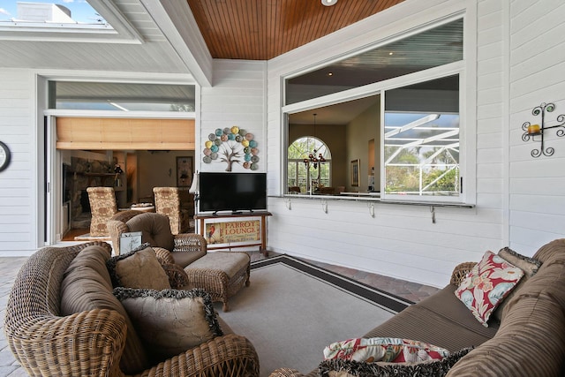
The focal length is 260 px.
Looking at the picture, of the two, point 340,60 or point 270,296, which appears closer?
point 270,296

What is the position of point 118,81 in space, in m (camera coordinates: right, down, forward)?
(-2.86, -1.86, 4.59)

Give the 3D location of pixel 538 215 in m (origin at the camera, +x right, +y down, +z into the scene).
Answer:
(2.29, 0.24, 2.35)

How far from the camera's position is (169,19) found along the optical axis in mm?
2627

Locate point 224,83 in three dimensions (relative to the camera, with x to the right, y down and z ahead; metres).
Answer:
(-1.01, -1.84, 4.62)

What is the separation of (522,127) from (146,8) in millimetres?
3688

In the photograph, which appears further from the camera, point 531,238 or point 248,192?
point 248,192

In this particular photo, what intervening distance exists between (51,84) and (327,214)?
523 cm

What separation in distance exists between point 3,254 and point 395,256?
6118 mm

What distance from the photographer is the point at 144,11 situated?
2941mm

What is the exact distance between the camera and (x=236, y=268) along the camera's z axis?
2717 millimetres

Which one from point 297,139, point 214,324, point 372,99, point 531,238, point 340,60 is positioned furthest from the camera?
point 297,139

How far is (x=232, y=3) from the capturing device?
10.4ft

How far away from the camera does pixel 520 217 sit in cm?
252

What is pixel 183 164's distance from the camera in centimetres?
1024

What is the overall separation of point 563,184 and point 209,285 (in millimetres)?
3138

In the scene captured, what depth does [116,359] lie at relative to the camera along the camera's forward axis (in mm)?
827

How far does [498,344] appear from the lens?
0.71 metres

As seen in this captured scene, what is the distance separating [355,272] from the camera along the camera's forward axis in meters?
3.60

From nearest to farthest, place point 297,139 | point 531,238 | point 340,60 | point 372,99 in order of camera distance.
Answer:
1. point 531,238
2. point 340,60
3. point 372,99
4. point 297,139

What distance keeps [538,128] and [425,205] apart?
1164 mm

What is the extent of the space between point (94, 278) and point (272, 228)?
3576 millimetres

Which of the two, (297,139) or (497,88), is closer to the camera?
(497,88)
